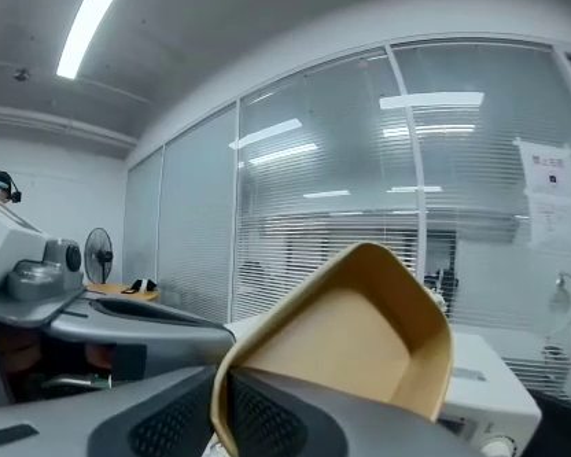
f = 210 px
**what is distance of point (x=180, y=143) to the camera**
Estimated at 1.89 meters.

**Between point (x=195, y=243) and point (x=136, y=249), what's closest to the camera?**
point (x=195, y=243)

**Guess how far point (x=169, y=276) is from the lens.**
The camera is 1.72 meters from point (x=169, y=276).

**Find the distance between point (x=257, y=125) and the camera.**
1.43 meters or so.

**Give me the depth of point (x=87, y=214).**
I'd estimate 1.97 meters.

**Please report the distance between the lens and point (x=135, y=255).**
2.11 meters.

